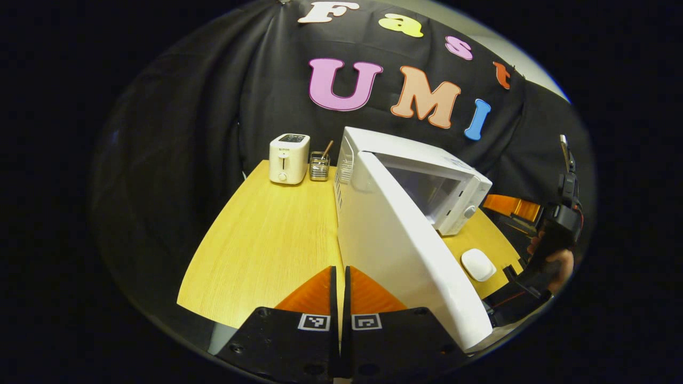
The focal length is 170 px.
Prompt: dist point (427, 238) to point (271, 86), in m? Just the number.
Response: 0.848

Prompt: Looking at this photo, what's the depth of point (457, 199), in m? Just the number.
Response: 0.412

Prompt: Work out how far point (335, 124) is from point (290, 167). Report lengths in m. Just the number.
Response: 0.354

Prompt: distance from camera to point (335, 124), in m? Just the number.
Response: 0.721

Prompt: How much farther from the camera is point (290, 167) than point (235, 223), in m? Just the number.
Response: 0.171

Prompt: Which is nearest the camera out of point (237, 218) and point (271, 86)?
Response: point (237, 218)

